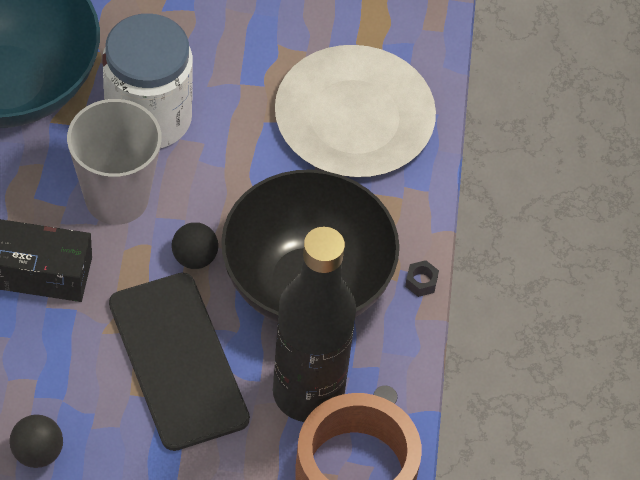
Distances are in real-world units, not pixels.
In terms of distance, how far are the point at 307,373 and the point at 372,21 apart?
1.408 feet

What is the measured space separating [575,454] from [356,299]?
0.721m

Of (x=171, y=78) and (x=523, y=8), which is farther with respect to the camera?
(x=523, y=8)

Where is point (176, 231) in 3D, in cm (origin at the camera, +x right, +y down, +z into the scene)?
(-12.2, -0.7, 189.7)

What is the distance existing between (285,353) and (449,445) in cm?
80.1

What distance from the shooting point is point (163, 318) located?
73.75 inches

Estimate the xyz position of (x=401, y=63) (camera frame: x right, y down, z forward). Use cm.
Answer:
(7.4, -16.0, 202.0)

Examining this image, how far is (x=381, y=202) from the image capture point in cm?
188.7

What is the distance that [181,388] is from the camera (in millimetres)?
1839

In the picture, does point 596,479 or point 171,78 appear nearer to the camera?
point 171,78

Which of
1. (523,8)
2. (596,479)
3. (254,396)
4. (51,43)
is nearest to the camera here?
(254,396)

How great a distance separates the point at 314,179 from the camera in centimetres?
190.5

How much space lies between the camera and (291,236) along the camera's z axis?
1.925 m

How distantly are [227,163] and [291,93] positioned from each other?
0.090 meters

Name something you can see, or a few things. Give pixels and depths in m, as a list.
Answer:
- ball (195, 245): 1.879 m
- bottle (314, 329): 1.715 m

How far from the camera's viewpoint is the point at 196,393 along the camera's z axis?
6.029 ft

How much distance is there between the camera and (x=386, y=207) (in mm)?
1954

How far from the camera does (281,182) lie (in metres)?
1.901
